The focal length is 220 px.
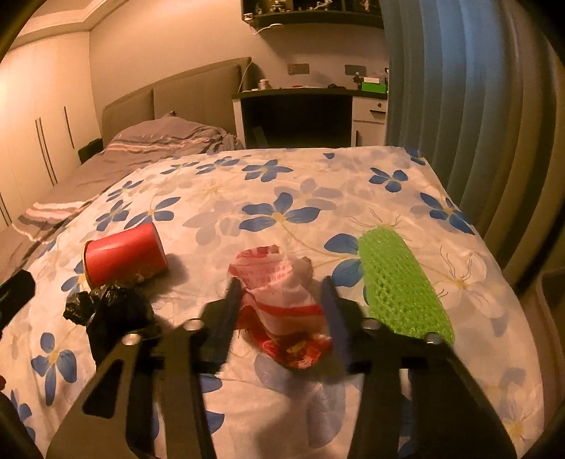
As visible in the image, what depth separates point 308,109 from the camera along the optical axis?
4.166 ft

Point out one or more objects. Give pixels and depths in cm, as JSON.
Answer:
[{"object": "red-and-white wrapper", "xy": [282, 300], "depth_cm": 10.3}]

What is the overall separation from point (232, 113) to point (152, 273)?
1.557 metres

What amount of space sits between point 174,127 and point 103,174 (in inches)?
25.26

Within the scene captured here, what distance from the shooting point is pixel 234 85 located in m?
1.360

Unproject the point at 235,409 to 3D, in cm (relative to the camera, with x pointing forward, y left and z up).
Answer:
(10.7, 3.0, -11.9)

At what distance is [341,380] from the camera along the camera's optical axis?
12.1cm

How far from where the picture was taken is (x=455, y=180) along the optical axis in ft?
1.467

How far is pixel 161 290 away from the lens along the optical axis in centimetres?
19.3

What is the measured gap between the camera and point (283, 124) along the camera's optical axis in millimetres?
1440

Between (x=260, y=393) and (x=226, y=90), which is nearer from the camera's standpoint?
(x=260, y=393)

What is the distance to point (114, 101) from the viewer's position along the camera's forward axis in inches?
63.23

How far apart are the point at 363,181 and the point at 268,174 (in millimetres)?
172

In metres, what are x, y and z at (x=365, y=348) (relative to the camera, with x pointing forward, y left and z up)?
(0.063, -0.029, -0.040)

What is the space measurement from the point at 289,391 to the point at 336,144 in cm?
140.3

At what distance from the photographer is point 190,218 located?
29.8 cm

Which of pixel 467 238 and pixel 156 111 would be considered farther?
pixel 156 111

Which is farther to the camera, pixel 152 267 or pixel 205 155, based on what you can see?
pixel 205 155
